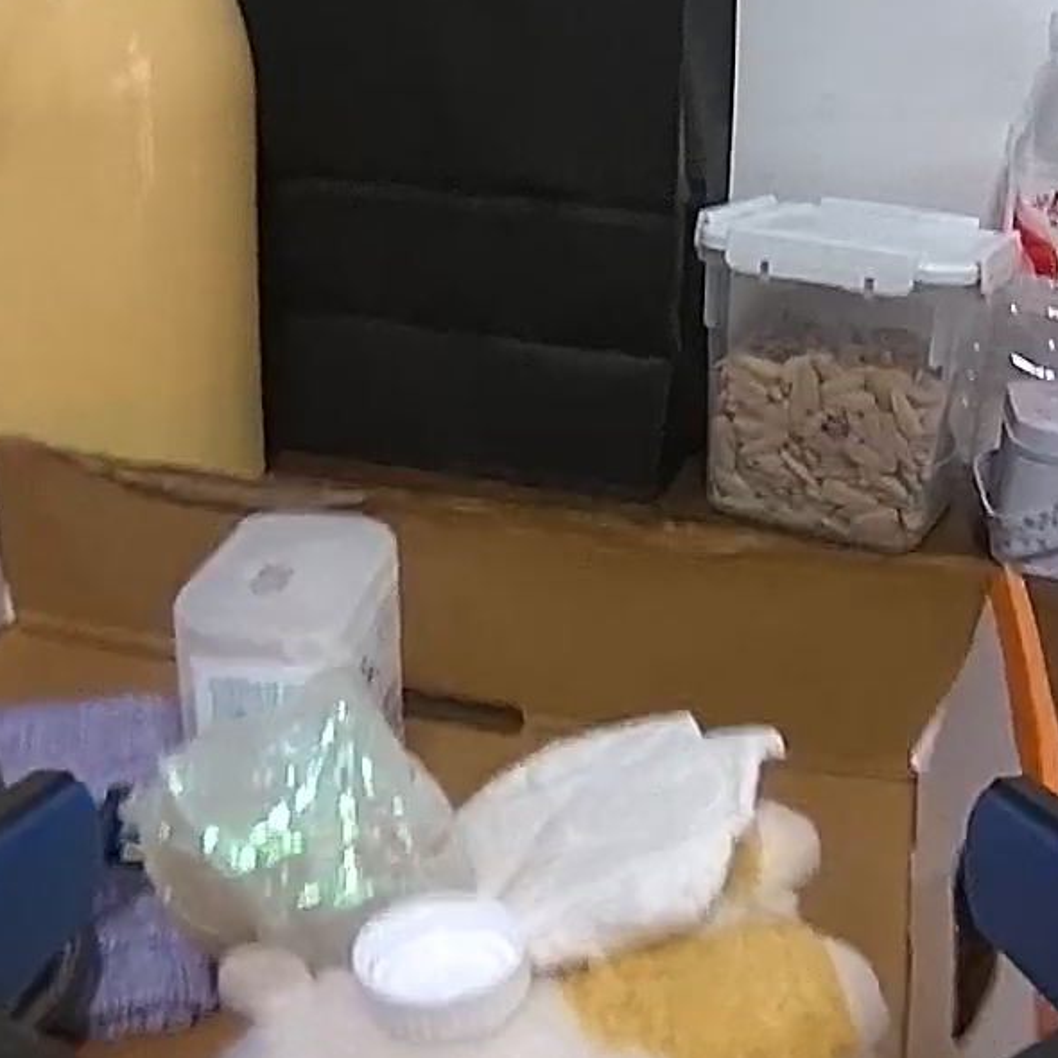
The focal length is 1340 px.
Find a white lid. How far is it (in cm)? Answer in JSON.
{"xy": [858, 248], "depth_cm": 50.4}
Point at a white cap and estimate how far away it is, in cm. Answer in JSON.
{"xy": [440, 967], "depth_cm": 21.6}
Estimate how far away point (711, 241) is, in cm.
53.7
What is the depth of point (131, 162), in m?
0.49
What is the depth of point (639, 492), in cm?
58.9
